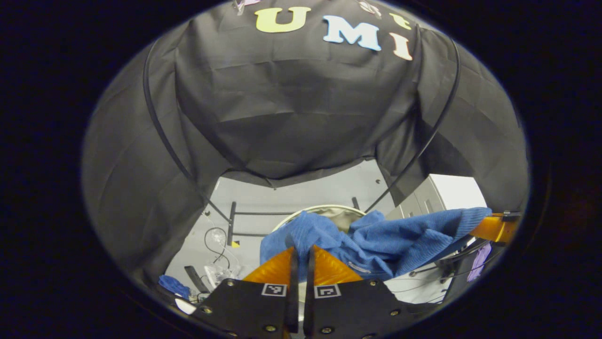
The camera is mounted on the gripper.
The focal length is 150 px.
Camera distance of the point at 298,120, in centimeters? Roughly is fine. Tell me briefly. Estimated at 81 centimeters.
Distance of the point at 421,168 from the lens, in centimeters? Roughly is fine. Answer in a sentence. That's 92 centimeters.
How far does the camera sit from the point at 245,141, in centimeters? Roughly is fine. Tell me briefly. Looks like 86 centimeters.
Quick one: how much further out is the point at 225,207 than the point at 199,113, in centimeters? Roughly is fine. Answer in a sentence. I'd say 32 centimeters.
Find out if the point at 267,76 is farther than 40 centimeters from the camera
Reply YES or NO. YES
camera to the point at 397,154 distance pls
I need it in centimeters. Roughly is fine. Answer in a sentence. The camera is 114 centimeters from the point at 397,154.
